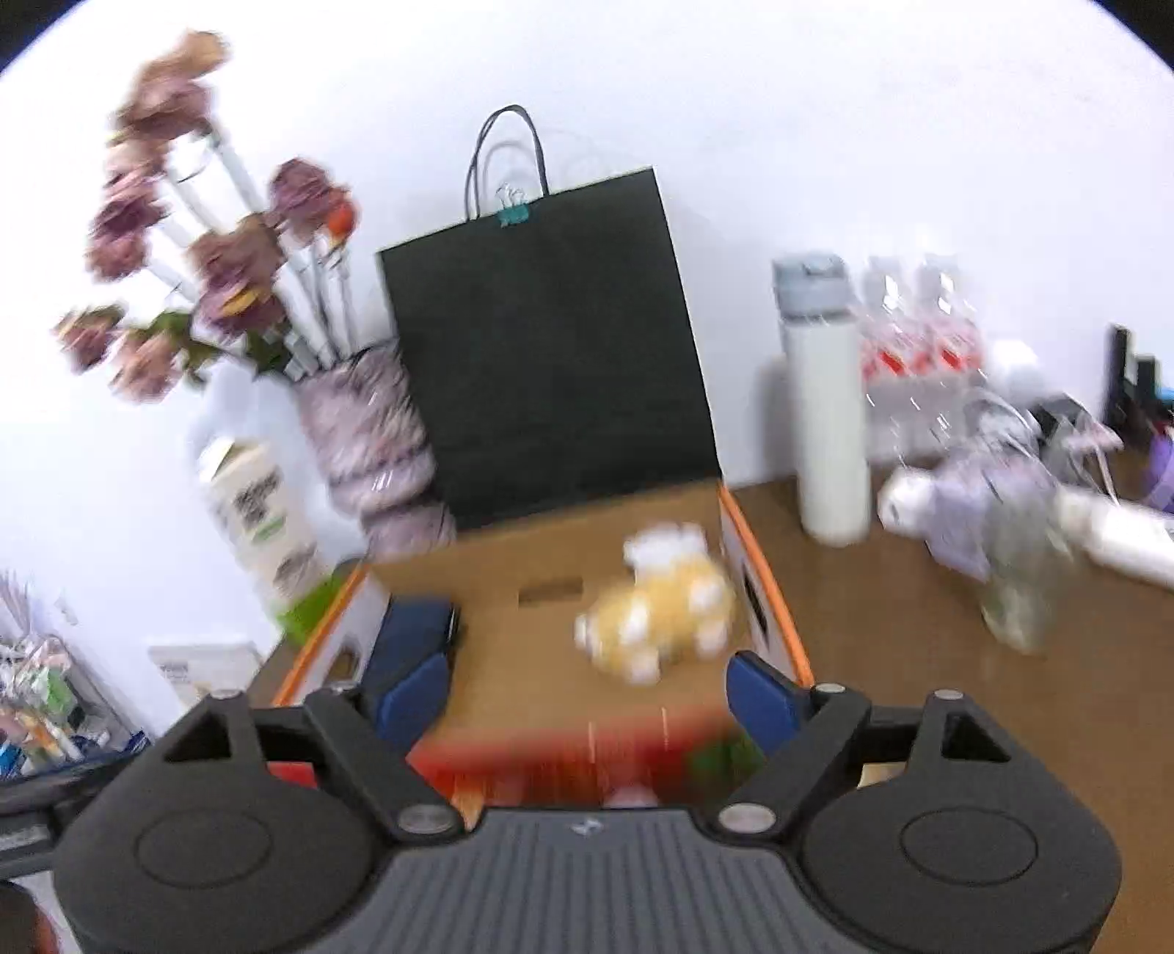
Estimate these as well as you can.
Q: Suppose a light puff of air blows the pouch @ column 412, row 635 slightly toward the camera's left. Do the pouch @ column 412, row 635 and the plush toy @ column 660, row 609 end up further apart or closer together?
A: further apart
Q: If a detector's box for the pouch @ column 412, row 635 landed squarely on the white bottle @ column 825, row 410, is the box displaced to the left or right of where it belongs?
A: right
